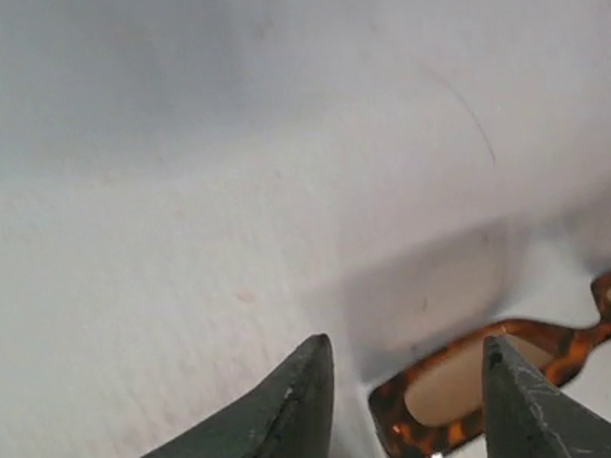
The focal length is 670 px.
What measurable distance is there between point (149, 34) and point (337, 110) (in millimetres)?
50

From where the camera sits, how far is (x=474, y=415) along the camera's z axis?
0.634 ft

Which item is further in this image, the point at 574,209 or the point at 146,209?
the point at 574,209

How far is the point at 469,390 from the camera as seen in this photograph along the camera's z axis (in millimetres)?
199

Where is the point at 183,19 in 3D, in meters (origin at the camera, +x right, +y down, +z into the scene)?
(-0.028, -0.050, 0.168)

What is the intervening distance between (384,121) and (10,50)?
0.09 meters

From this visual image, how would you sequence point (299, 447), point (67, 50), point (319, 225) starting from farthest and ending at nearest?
point (319, 225)
point (67, 50)
point (299, 447)

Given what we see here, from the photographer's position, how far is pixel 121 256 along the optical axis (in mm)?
183

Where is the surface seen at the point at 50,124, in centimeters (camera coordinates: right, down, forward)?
(-5.9, -2.4, 16.9)

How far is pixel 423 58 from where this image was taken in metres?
0.18

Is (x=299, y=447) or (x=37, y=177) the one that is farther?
(x=37, y=177)

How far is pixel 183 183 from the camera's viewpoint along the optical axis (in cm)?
18.1

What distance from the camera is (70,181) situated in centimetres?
17.5

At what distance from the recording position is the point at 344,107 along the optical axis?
0.18 m

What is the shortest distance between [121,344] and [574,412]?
0.14m

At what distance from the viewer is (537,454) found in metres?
0.08

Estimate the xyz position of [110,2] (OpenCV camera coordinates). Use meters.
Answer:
(-0.043, -0.052, 0.164)

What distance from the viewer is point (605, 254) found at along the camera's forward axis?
22.1cm

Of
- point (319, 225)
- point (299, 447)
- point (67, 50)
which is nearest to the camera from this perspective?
point (299, 447)

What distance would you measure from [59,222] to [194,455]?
110mm

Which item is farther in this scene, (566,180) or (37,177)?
(566,180)

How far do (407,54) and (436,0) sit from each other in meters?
0.02

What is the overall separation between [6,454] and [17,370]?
0.087ft
